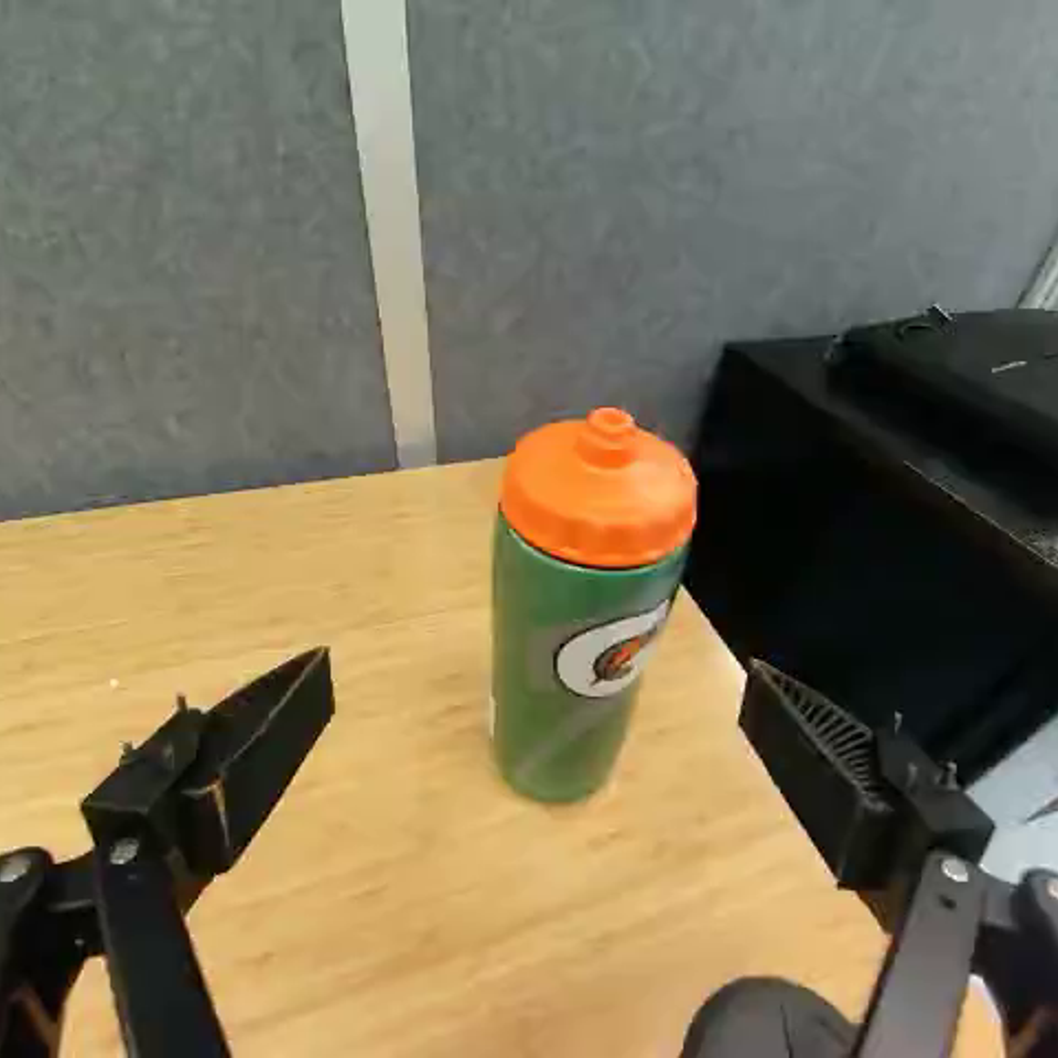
### Could you work out the distance between the round white logo seen at (607, 655) and the green bottle seen at (596, 516)? A rough figure will do.
They're about 6 cm apart.

### How wide should I open the fingers to get around the green bottle? A rough figure will do.
7 cm

### Distance of the round white logo from the lens? A rough figure will do.
Close to 20 cm.

